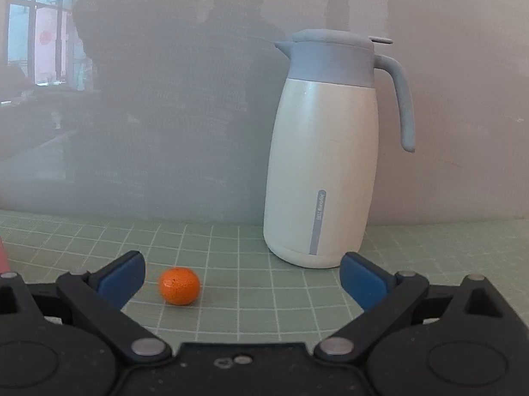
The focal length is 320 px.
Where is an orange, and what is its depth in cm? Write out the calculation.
Location: (178, 284)
Edge pixels: (158, 286), (200, 286)
Apparent size = 200 - 158 = 42 px
True size ≈ 4.1 cm
Depth = focal length × true size / apparent size = 320 × 4.1 / 42 = 31.2 cm
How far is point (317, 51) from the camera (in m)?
0.311
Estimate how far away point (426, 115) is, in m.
0.440
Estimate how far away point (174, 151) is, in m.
0.463
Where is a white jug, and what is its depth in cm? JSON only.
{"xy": [323, 148], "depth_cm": 32.8}
